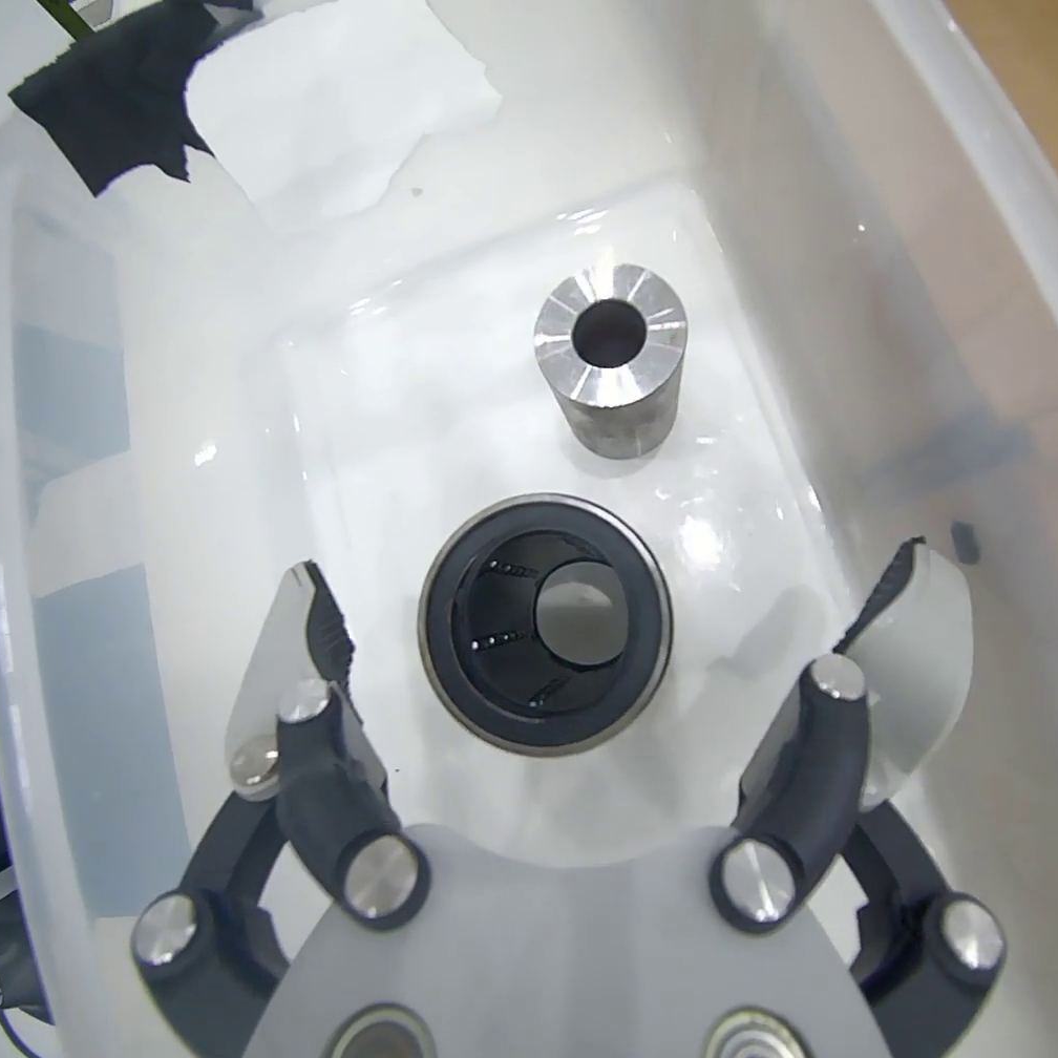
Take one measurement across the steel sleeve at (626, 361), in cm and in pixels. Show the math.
Real size ≈ 3.7 cm
Opposite edges: (534, 349), (682, 369)
Apparent size = √((682 − 534)² + (369 − 349)²) = 149 px
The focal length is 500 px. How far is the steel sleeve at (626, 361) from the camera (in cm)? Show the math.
Depth = focal length × real size / apparent size = 500 × 3.7 / 149 = 12.4 cm
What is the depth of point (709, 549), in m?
0.164
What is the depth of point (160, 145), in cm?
11.6
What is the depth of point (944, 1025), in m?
0.056
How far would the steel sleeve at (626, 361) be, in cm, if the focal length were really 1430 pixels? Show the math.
Depth = focal length × real size / apparent size = 1430 × 3.7 / 149 = 35.5 cm
